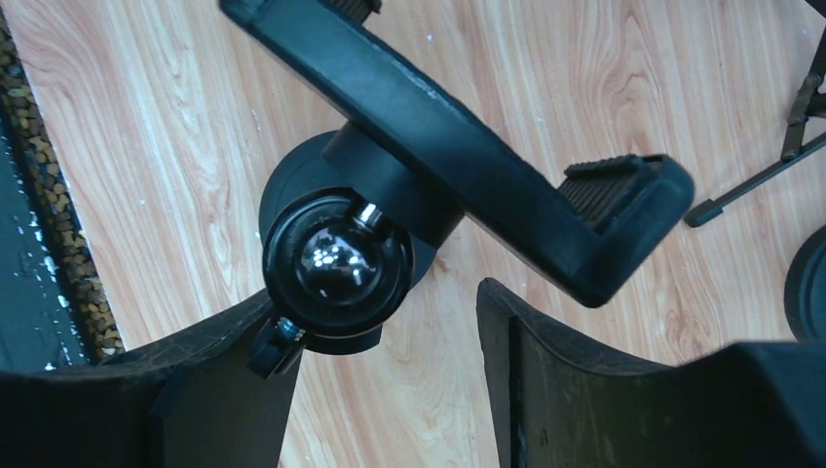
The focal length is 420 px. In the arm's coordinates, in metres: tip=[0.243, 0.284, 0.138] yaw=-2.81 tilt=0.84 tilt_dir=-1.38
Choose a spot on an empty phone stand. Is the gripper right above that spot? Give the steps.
Empty phone stand: at (335, 257)
Going straight down, the gripper lands at: (372, 250)
Offset right in the image ≈ -0.018 m
Offset up in the image ≈ 0.015 m
Image right, in the arm's axes = (cos(yaw), sin(yaw)) = (cos(-2.81), sin(-2.81)) = (-0.946, -0.326)
Image up, in the arm's axes = (-sin(yaw), cos(yaw)) = (0.326, -0.946)
Move = offset right × image right + offset up × image up = -0.018 × (-0.946, -0.326) + 0.015 × (0.326, -0.946) = (0.022, -0.008) m
Target = tip + move = (0.243, 0.284) + (0.022, -0.008) = (0.265, 0.276) m
Length of the move = √(0.022² + (-0.008)²) = 0.023 m
Lined up (within 0.02 m)? 0.023 ≥ 0.02, so no
